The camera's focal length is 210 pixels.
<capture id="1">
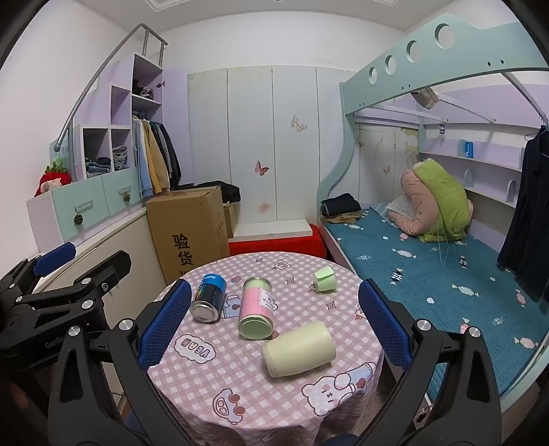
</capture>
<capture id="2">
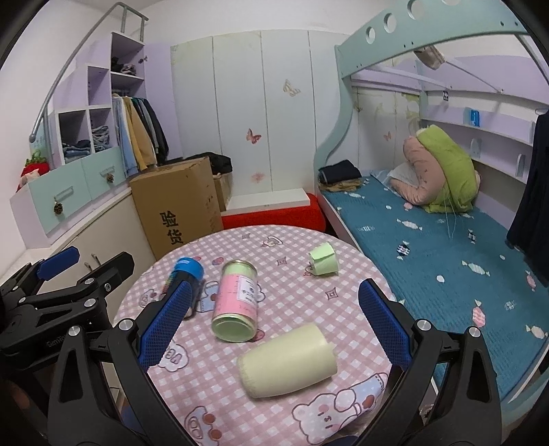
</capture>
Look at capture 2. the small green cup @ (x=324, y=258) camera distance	38.4 centimetres
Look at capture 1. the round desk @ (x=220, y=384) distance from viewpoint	26.6 centimetres
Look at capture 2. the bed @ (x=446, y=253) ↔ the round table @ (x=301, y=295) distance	88.8 centimetres
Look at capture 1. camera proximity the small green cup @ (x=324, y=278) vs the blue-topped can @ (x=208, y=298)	The blue-topped can
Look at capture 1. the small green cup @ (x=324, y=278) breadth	5.3 centimetres
